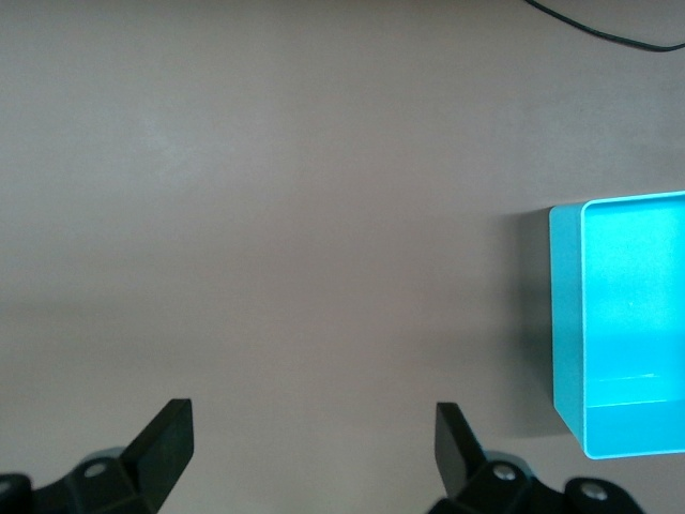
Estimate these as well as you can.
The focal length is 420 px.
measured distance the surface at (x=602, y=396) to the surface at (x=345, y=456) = 0.39 m
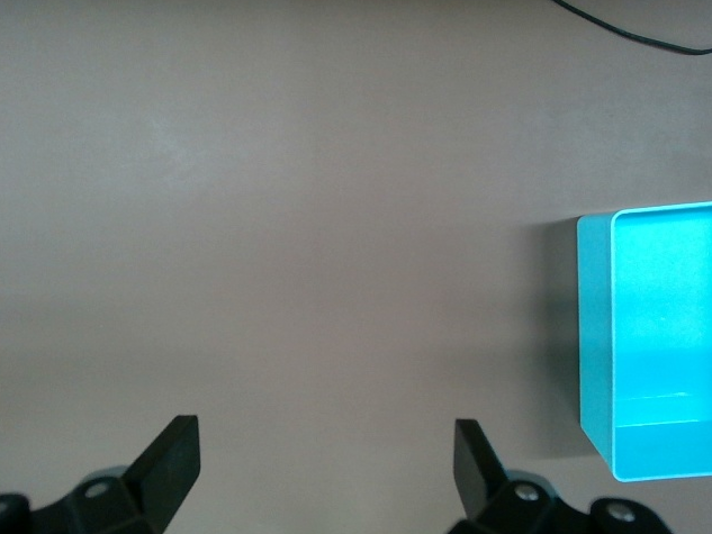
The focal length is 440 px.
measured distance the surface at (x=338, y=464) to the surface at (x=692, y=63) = 0.70 m
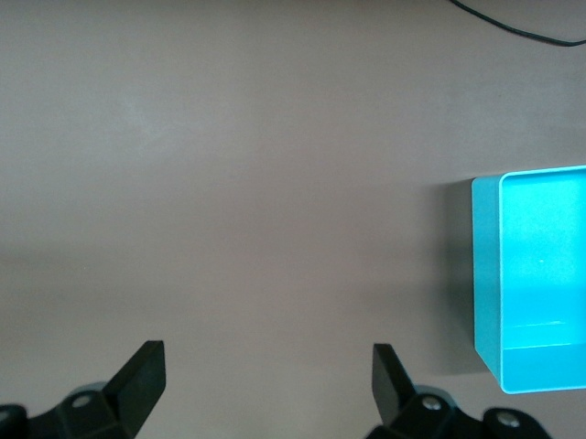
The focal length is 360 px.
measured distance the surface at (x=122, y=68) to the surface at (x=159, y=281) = 0.34 m
